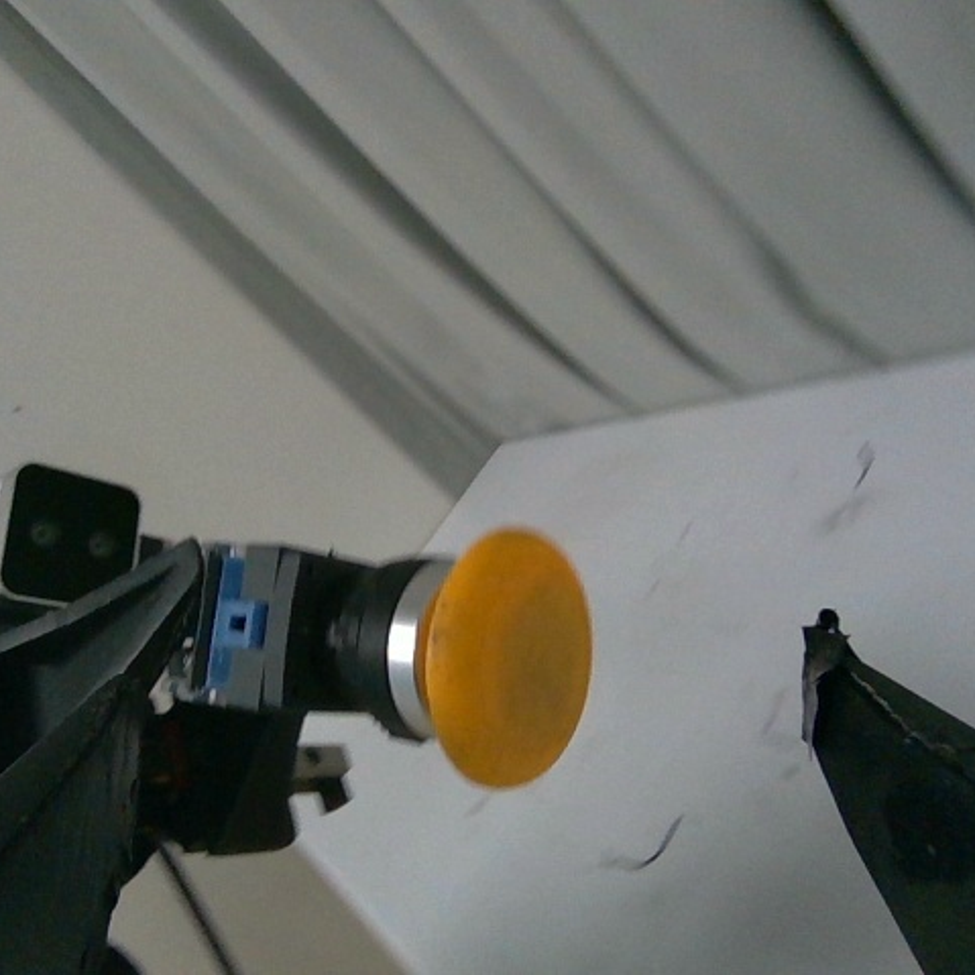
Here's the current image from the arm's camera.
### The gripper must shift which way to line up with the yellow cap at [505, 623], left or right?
right

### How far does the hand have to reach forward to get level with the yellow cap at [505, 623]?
0.7 in

